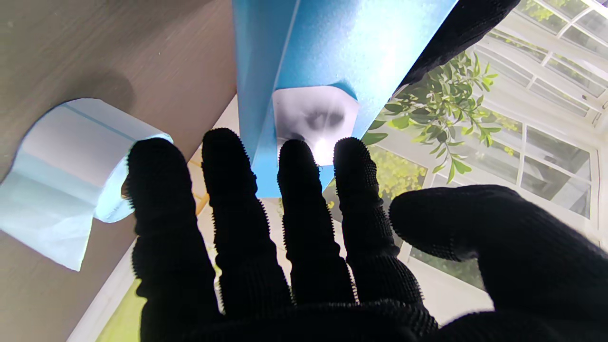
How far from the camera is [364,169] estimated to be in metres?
0.11

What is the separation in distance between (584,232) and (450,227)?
68.5cm

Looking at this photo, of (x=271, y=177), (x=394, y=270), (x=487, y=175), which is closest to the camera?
(x=394, y=270)

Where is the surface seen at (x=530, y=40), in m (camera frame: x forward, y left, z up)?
(0.702, -0.604, 0.352)

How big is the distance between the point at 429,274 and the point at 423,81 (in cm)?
41.0

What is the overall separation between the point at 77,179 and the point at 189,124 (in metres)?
0.25

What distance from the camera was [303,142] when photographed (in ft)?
0.41

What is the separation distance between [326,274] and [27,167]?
0.23 m

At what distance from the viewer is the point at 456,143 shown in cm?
54.2

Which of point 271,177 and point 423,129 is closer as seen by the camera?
point 271,177

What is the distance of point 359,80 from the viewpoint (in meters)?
0.12

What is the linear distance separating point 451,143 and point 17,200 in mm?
622

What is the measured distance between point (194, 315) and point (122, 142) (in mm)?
176

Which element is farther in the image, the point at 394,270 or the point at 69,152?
the point at 69,152

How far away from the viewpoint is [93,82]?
0.21 meters

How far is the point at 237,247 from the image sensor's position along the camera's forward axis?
0.270 feet

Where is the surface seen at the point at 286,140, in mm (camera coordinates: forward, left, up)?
(134, 12, 15)

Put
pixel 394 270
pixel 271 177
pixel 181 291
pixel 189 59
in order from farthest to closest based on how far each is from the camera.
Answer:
pixel 189 59 > pixel 271 177 > pixel 394 270 > pixel 181 291

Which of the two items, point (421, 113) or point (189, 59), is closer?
point (189, 59)

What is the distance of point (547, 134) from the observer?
0.59 meters

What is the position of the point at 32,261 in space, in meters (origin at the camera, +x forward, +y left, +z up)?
(0.241, 0.263, -0.088)

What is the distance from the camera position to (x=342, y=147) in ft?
0.37

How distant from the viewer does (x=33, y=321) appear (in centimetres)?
28.6
